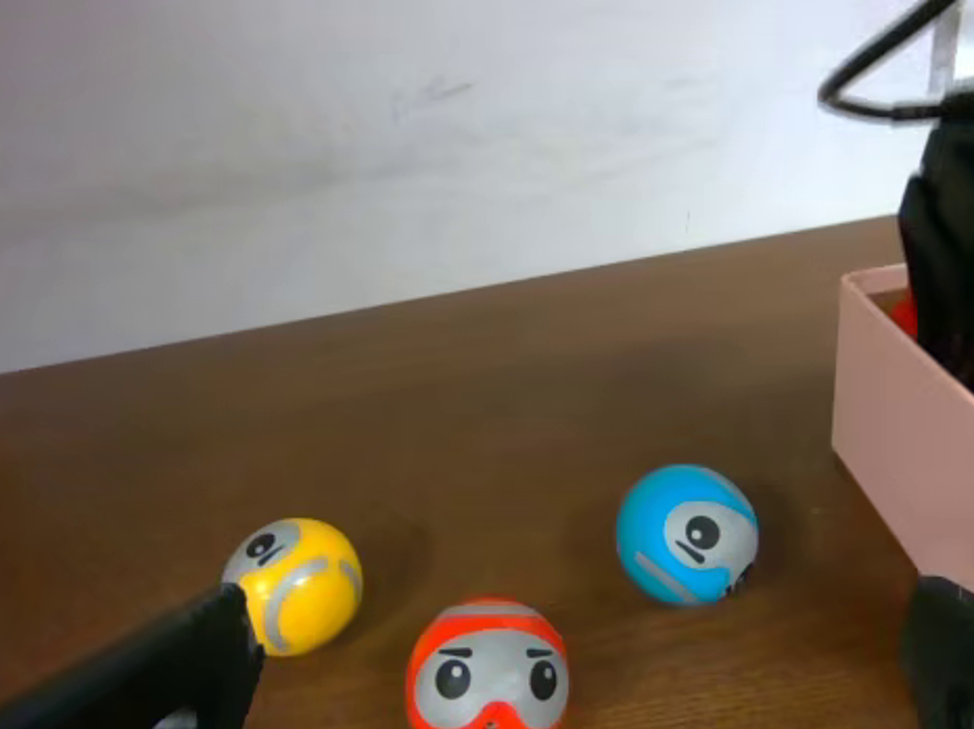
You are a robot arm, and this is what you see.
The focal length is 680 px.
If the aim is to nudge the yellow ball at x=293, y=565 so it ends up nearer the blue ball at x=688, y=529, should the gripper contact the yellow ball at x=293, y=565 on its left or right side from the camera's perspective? left
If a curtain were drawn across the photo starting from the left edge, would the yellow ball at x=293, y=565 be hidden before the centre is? yes
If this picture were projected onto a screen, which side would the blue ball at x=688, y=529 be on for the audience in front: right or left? right
